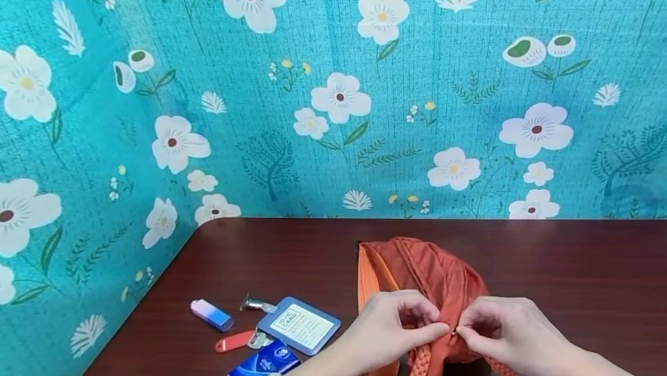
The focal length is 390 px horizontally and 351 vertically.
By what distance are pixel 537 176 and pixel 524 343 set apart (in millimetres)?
412

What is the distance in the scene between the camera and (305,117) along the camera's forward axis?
640 millimetres

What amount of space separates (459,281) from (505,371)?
11.5 centimetres

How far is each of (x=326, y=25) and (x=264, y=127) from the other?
0.218 metres

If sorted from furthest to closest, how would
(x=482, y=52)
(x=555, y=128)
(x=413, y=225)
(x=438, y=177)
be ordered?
(x=413, y=225) → (x=438, y=177) → (x=555, y=128) → (x=482, y=52)

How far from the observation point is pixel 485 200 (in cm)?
70.6

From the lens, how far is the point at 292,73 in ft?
1.946

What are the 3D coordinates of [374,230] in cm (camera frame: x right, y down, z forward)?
(8.5, 9.6, 79.4)

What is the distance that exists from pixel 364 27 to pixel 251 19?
0.157m

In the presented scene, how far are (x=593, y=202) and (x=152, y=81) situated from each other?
0.794 metres

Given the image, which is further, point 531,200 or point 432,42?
point 531,200

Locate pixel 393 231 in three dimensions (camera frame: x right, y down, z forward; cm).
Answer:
(12.3, 9.8, 78.0)

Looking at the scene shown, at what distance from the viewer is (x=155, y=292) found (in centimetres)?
70.0

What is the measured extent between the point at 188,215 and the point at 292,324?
0.331 metres

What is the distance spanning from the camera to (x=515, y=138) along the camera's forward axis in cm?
61.9

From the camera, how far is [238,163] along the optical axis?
0.750 metres

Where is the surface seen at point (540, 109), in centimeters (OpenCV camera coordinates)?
(33.0, -14.0, 57.7)

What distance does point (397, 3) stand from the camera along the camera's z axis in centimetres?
50.5

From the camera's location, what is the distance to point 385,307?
399mm

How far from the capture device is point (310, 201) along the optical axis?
0.775m

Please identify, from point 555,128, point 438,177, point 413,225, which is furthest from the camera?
point 413,225

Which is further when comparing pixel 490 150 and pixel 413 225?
pixel 413 225

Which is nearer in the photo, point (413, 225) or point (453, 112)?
point (453, 112)
